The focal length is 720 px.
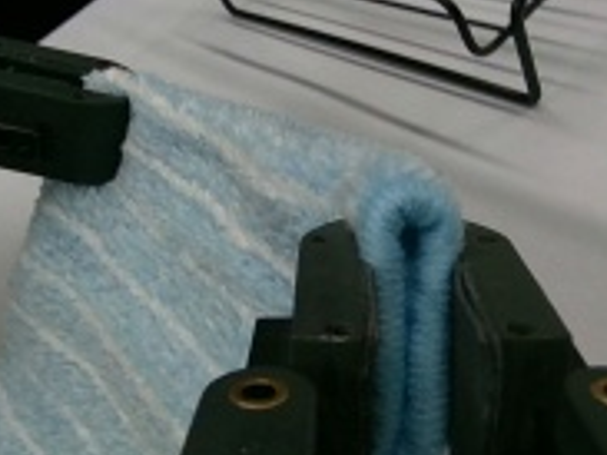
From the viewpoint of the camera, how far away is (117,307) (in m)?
0.18

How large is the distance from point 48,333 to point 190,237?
0.182 feet

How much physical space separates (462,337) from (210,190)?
3.49 inches

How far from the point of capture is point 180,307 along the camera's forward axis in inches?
6.53

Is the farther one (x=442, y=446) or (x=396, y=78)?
(x=396, y=78)

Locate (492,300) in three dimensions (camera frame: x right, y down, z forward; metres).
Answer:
(0.022, 0.009, 0.084)

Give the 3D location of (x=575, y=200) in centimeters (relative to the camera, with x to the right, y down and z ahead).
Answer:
(8.2, -0.8, 21.3)

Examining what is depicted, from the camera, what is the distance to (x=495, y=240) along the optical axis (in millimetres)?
104

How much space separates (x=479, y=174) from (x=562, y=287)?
0.05 meters

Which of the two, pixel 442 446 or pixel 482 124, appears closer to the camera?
pixel 442 446

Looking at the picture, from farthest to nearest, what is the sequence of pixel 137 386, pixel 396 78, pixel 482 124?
pixel 396 78 → pixel 482 124 → pixel 137 386

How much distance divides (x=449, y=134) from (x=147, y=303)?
0.431ft

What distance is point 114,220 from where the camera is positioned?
0.603ft

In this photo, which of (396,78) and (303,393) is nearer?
(303,393)

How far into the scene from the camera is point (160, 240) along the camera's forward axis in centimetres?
17.3

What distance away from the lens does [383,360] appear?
0.305 feet

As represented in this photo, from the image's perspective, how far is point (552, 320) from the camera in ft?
0.26

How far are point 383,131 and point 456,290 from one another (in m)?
0.18

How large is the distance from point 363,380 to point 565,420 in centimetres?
2.1

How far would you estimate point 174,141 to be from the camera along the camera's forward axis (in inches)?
6.81

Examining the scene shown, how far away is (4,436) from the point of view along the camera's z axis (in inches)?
7.68

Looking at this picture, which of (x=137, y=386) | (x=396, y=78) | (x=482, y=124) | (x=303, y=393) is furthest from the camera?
(x=396, y=78)

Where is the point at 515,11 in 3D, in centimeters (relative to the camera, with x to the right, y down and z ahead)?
(6.6, -6.7, 22.1)
